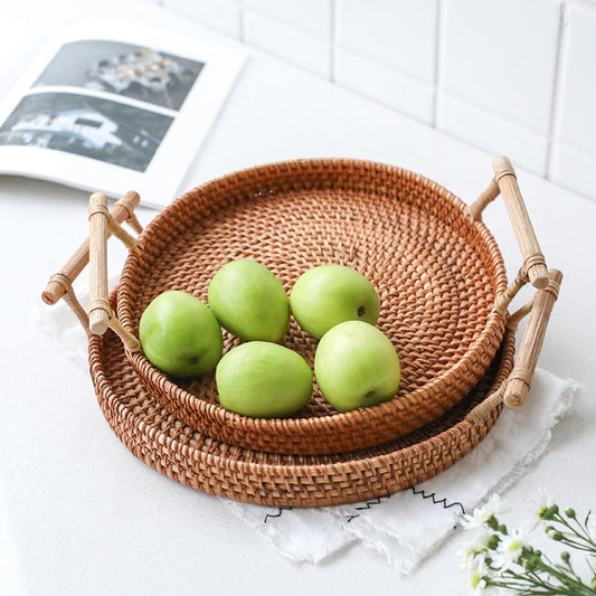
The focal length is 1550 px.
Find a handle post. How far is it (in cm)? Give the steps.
Location: (98, 265)
Endpoints: (97, 192), (98, 334)
Span in pixels = sqrt((98 - 97)^2 + (334 - 192)^2) = 142 px
True span ≈ 8.3 cm
Distance = focal length * true span / span in pixels = 1550 * 8.3 / 142 = 90.6 cm
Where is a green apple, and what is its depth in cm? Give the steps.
Location: (263, 380)
Endpoints: (216, 376), (312, 385)
Span in pixels = sqrt((312 - 216)^2 + (385 - 376)^2) = 96 px
True span ≈ 5.4 cm
Distance = focal length * true span / span in pixels = 1550 * 5.4 / 96 = 87.2 cm
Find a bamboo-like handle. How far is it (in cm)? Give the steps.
Location: (526, 351)
Endpoints: (481, 423), (559, 271)
Span in pixels = sqrt((559 - 481)^2 + (423 - 271)^2) = 171 px
True span ≈ 9.6 cm
Distance = focal length * true span / span in pixels = 1550 * 9.6 / 171 = 87.0 cm
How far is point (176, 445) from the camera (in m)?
0.870
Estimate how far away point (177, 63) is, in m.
1.230
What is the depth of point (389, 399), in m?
0.872
